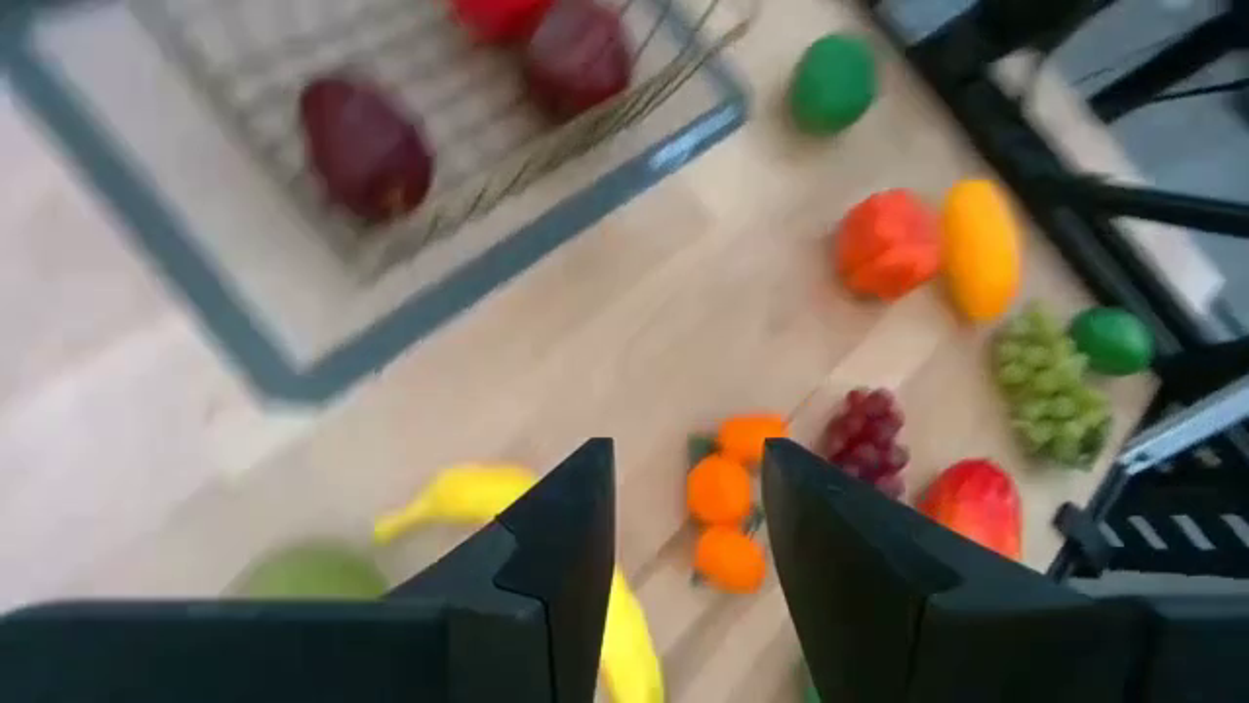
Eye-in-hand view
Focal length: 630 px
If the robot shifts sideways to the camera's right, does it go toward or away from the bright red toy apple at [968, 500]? toward
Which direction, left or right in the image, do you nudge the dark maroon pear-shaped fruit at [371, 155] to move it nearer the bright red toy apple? right
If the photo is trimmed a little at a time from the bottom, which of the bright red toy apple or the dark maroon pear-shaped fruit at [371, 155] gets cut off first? the bright red toy apple
